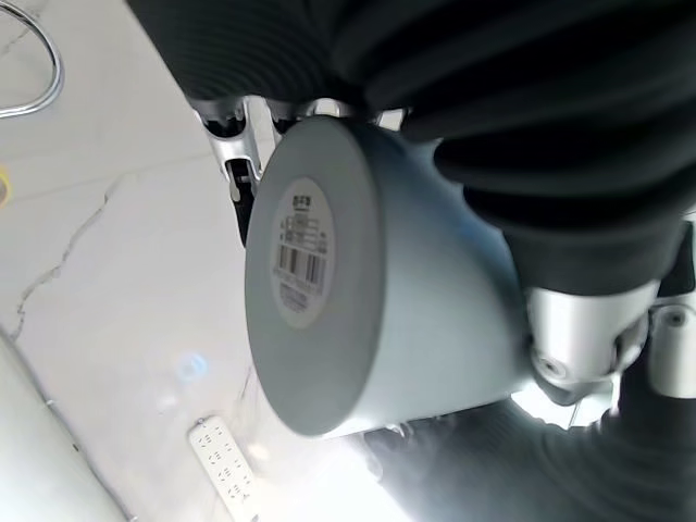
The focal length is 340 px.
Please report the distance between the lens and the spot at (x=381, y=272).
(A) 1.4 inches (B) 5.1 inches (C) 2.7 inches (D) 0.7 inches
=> C
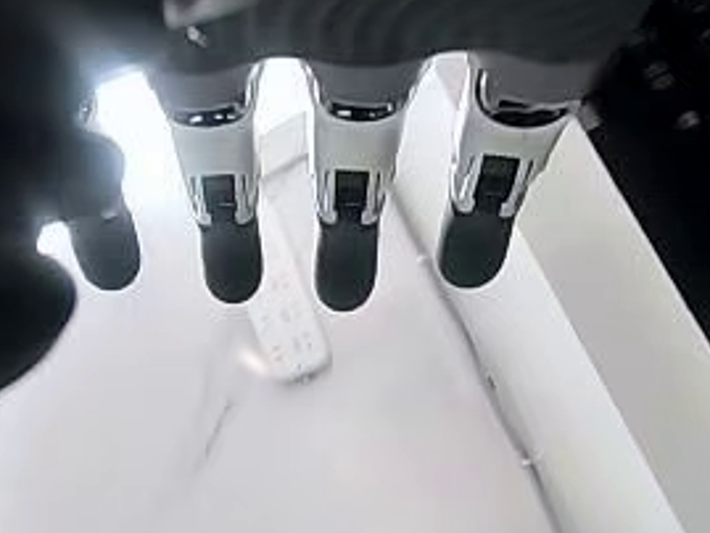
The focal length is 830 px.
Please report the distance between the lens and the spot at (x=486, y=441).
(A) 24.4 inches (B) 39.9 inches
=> A
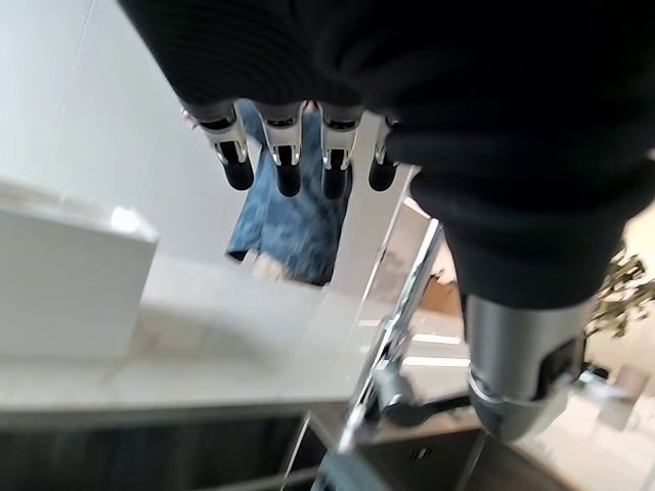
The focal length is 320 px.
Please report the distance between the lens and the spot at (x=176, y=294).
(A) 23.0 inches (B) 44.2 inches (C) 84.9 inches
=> A
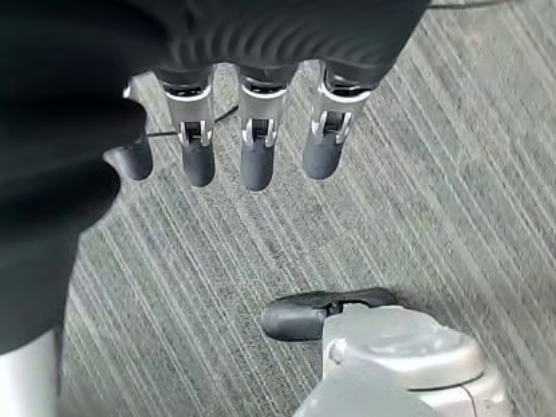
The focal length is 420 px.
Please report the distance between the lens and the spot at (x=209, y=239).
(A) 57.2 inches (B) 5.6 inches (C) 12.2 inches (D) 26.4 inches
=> D
